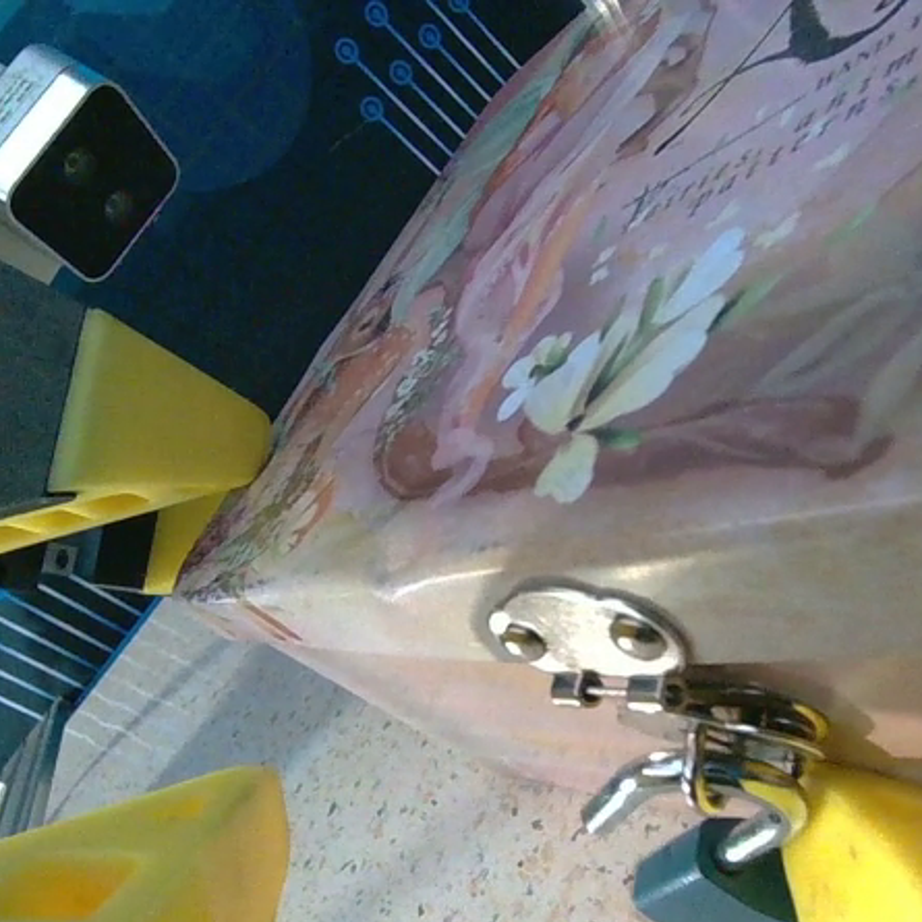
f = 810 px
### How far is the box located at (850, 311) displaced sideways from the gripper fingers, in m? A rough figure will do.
From here, 0.02 meters to the right.

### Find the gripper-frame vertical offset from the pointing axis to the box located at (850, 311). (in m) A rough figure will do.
About 0.06 meters up.

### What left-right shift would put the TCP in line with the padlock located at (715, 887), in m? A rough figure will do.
My estimate is 0.02 meters to the right.

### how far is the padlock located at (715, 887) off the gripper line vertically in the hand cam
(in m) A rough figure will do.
Shift 0.01 meters down to line up.

